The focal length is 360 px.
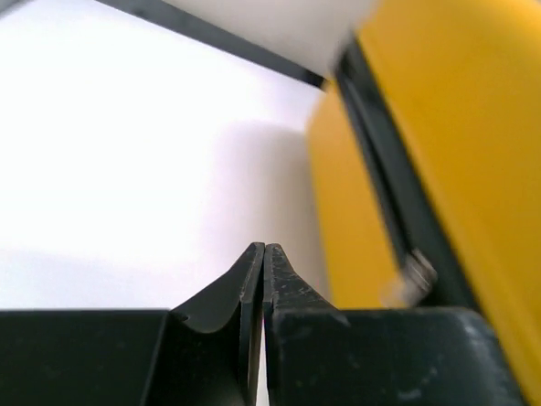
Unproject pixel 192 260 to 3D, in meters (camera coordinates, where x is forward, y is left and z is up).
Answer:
(0.299, 0.065, -0.048)

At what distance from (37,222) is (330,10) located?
472 millimetres

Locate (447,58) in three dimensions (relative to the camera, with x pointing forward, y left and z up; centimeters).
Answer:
(21.9, -10.9, 8.9)

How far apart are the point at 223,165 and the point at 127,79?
0.163 meters

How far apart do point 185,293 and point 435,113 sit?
21.8 cm

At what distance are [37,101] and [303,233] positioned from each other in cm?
29.4

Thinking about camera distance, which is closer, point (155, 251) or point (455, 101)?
point (455, 101)

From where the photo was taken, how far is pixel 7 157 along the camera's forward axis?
304 mm

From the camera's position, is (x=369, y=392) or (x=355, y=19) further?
(x=355, y=19)

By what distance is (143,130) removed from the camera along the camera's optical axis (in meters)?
0.378

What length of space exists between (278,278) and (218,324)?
3.5cm

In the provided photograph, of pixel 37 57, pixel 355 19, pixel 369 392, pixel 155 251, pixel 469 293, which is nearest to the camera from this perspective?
pixel 369 392

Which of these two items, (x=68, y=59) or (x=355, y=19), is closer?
(x=68, y=59)

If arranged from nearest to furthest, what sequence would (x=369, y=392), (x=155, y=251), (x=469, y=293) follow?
(x=369, y=392)
(x=469, y=293)
(x=155, y=251)

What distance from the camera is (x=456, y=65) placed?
21.1 centimetres

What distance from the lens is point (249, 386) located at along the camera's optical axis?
75 millimetres

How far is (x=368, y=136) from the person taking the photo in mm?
268

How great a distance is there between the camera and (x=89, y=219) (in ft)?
0.959

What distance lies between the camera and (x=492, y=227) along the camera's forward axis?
16.8 centimetres

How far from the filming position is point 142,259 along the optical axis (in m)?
0.286

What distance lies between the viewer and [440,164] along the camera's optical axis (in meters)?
0.203

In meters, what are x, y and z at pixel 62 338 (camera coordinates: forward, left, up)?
(0.033, 0.019, -0.013)

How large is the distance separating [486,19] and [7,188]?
0.354m
